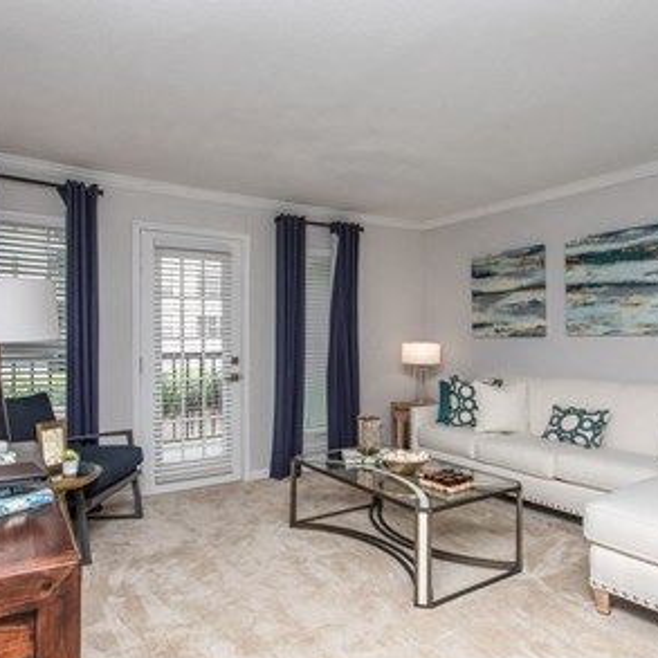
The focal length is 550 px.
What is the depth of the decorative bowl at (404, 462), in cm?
323.0
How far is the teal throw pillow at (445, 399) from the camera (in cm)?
454.7
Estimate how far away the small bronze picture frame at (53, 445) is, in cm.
276.2
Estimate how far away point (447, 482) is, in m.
2.861
